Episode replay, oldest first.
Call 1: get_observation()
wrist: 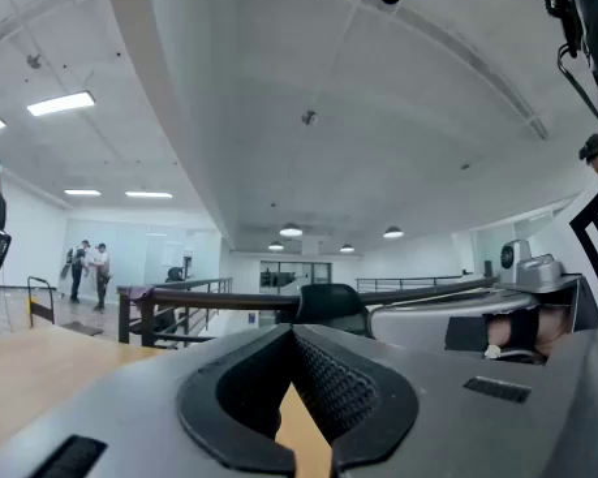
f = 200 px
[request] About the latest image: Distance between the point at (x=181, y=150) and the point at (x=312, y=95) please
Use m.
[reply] 1.42
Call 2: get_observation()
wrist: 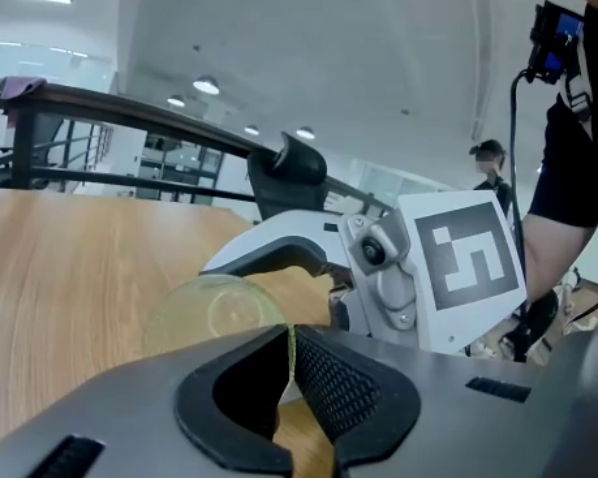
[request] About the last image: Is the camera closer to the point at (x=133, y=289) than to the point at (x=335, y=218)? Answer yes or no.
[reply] no
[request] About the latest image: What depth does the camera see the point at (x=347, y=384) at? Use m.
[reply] 0.07
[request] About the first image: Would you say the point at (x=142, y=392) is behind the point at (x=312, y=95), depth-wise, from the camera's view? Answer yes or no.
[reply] no
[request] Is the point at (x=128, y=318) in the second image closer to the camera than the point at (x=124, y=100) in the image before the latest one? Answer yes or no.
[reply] yes
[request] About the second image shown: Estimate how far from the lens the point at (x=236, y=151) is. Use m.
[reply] 0.64
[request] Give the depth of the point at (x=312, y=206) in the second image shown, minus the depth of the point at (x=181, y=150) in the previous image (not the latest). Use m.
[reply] -0.64
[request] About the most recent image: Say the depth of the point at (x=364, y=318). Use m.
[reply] 0.12
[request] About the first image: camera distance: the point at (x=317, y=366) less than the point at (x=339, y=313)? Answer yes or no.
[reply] yes
